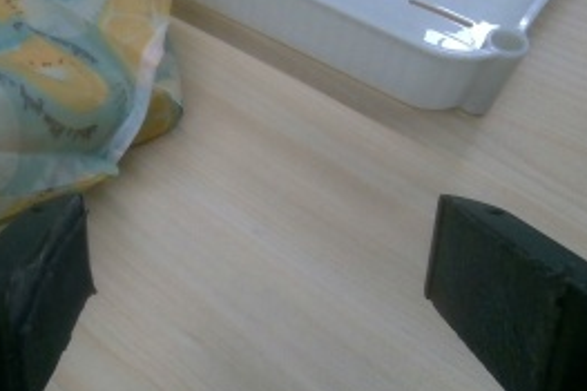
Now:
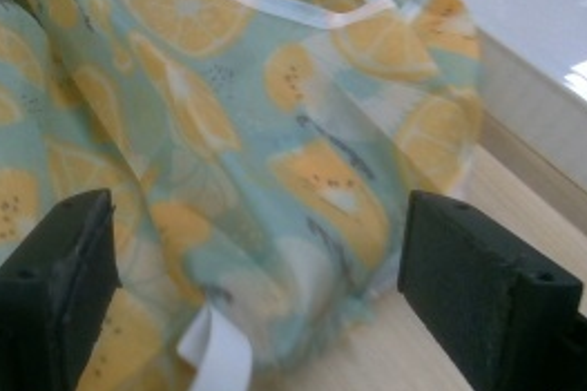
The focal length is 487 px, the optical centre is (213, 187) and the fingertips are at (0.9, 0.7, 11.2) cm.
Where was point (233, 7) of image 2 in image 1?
out of view
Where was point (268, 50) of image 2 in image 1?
out of view
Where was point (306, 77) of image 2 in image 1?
out of view
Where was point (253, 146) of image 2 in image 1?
out of view
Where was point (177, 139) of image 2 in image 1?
out of view
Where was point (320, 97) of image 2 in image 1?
[38, 9]
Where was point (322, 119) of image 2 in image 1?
[44, 26]
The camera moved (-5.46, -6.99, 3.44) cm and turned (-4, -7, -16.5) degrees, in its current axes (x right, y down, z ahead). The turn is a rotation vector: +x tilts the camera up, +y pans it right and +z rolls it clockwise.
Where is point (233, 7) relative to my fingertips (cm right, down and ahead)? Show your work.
Same point in image 1: out of view, so can't triangulate
Estimated depth ≈ 17.3 cm
Right of the camera = (x - centre x) · depth / focal length = (233 - 213) · 17.3 / 487 = 0.7 cm
Down from the camera = (y - centre y) · depth / focal length = (7 - 187) · 17.3 / 487 = -6.4 cm
From the fingertips = (right, down, depth) - fingertips = (0.7, -6.4, 17.3) - (0.9, 0.7, 11.2) = (-0.2, -7.1, 6.1) cm
Between the fingers? no
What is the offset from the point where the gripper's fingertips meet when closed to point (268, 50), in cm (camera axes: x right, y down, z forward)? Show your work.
Same point in image 1: out of view, so can't triangulate
Estimated depth ≈ 16.9 cm
Right of the camera = (x - centre x) · depth / focal length = (268 - 213) · 16.9 / 487 = 1.9 cm
Down from the camera = (y - centre y) · depth / focal length = (50 - 187) · 16.9 / 487 = -4.8 cm
From the fingertips = (right, down, depth) - fingertips = (1.9, -4.8, 16.9) - (0.9, 0.7, 11.2) = (1.0, -5.5, 5.7) cm
Between the fingers? no
